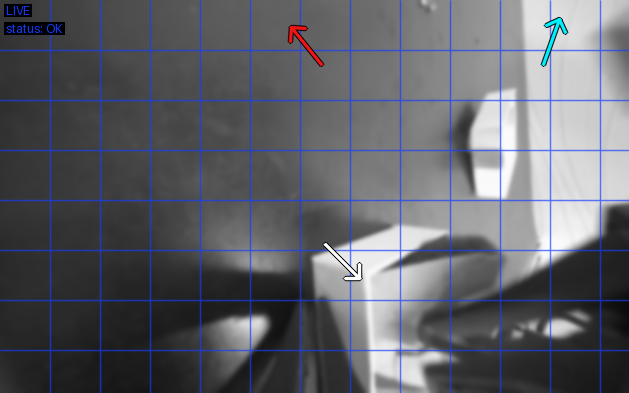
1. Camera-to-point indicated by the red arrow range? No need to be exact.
10 cm
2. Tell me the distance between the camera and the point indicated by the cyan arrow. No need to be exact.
41 cm
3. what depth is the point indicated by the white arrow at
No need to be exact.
8 cm
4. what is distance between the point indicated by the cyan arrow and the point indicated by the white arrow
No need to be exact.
65 cm
